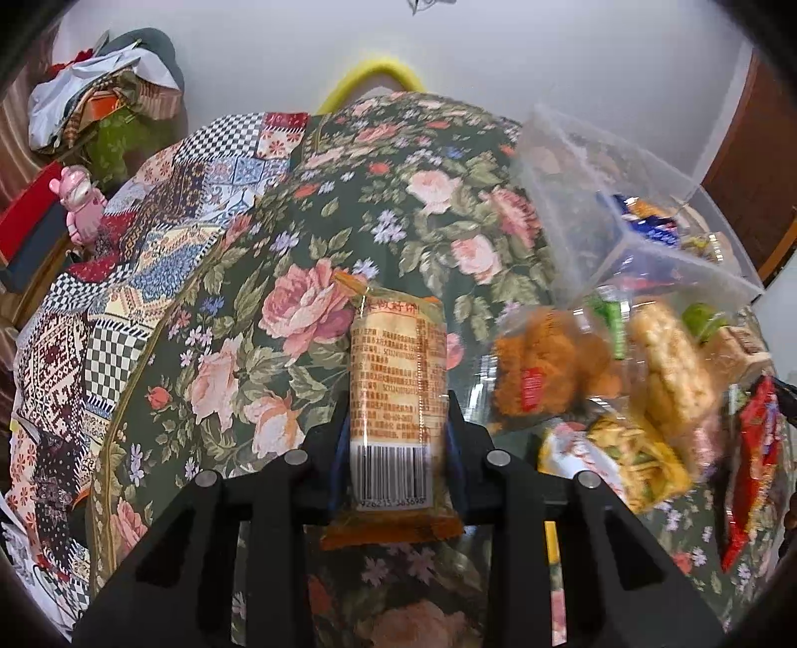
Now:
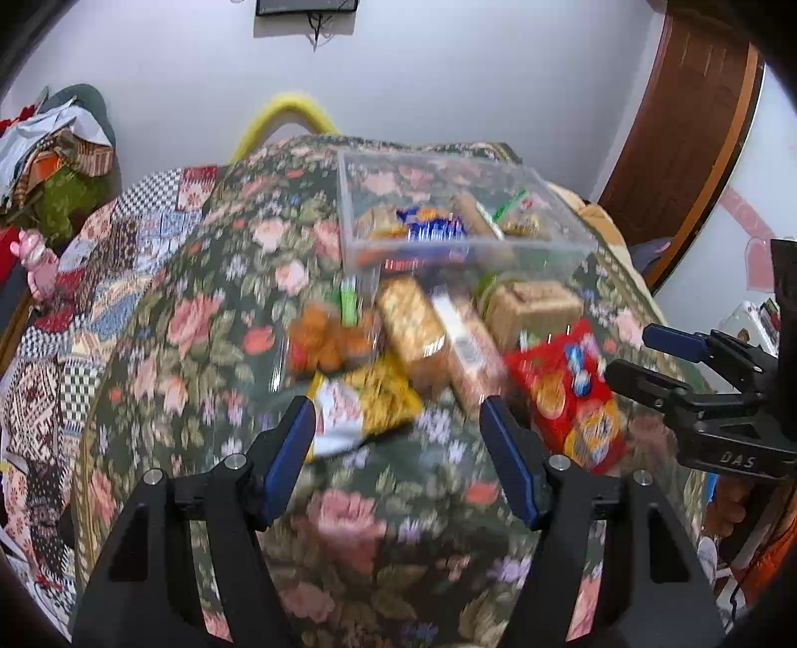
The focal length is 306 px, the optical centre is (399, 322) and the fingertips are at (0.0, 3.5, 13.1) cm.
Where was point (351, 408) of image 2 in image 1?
[610, 480]
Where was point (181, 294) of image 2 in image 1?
[287, 255]
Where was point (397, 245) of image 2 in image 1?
[663, 253]
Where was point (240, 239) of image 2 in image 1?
[388, 187]
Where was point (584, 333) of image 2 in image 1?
[770, 391]
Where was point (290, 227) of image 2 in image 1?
[460, 185]
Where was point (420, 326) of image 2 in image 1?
[694, 373]
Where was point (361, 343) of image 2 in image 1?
[610, 383]
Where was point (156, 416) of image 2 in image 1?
[235, 460]
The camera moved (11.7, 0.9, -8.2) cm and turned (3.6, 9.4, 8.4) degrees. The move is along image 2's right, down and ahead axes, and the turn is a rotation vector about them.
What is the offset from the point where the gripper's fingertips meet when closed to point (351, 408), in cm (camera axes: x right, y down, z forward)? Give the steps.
In image 1: (610, 480)
Lens distortion: too large to triangulate
Depth ~ 18.8 cm
Right of the camera ~ -3.1 cm
Down from the camera ~ 5.5 cm
From the fingertips = (right, down, depth) - fingertips = (-3.1, 5.5, 18.8) - (0.0, 3.5, 13.1) = (-3.1, 2.0, 5.7) cm
If I closed now, would that point be between the fingertips? no
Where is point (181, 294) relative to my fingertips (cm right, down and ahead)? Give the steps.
In image 1: (287, 255)
Lens distortion: too large to triangulate
Depth ~ 25.5 cm
Right of the camera ~ -22.4 cm
Down from the camera ~ -2.9 cm
From the fingertips = (right, down, depth) - fingertips = (-22.4, -2.9, 25.5) - (0.0, 3.5, 13.1) = (-22.4, -6.4, 12.4) cm
If I closed now, would that point be between the fingertips? no
